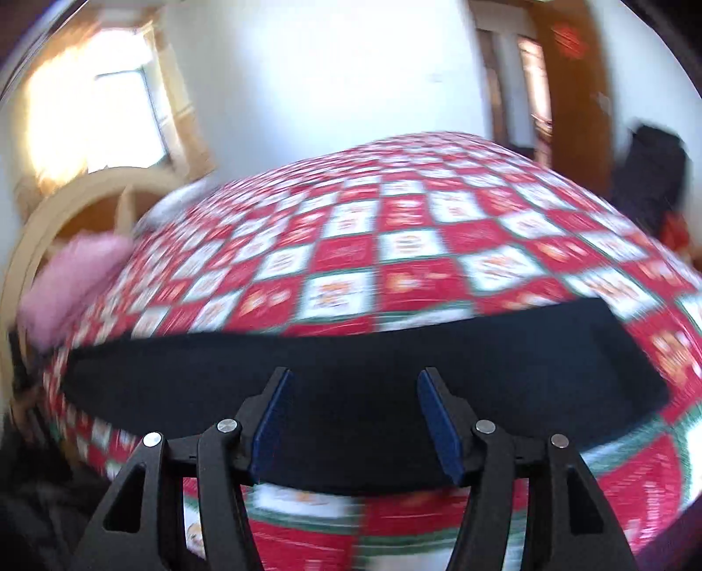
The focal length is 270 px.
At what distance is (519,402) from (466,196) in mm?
419

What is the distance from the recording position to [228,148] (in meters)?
2.079

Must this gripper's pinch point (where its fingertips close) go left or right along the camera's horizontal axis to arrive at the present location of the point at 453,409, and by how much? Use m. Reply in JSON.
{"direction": "right", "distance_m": 0.033}

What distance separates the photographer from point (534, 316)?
0.187 m

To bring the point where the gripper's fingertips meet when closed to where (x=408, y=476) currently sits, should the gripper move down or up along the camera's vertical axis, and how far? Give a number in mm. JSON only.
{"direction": "down", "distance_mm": 68}

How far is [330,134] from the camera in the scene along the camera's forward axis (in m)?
2.043

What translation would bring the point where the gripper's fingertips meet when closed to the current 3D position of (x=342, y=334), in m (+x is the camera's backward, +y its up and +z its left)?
(-0.126, 0.006, 0.012)

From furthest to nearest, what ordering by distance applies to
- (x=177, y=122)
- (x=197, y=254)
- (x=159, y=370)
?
(x=177, y=122), (x=197, y=254), (x=159, y=370)

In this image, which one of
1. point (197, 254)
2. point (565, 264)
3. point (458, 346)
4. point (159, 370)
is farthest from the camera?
point (197, 254)

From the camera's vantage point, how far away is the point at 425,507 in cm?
11.4

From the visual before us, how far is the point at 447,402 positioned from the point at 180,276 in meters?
0.592

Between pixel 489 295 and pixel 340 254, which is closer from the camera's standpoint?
pixel 489 295

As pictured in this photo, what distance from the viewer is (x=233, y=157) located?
213.6cm

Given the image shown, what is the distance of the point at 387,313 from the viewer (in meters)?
0.262

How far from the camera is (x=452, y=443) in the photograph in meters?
0.071

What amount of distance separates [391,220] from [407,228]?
47 millimetres

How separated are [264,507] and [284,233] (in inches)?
18.30

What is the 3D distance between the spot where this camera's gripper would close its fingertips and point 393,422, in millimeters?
64

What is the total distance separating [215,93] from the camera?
1.682 m

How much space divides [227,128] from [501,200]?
255.5 centimetres

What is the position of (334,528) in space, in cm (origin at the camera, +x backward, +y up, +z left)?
(-12.2, -13.8, 1.2)

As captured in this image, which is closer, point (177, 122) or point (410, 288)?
point (410, 288)

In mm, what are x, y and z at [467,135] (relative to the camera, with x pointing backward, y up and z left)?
(-980, 761, -515)

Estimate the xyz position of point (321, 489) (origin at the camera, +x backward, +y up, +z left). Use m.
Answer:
(-0.146, -0.123, 0.021)

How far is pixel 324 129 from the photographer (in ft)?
6.609

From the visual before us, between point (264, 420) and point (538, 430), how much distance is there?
168 mm

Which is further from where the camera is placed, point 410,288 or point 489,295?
point 410,288
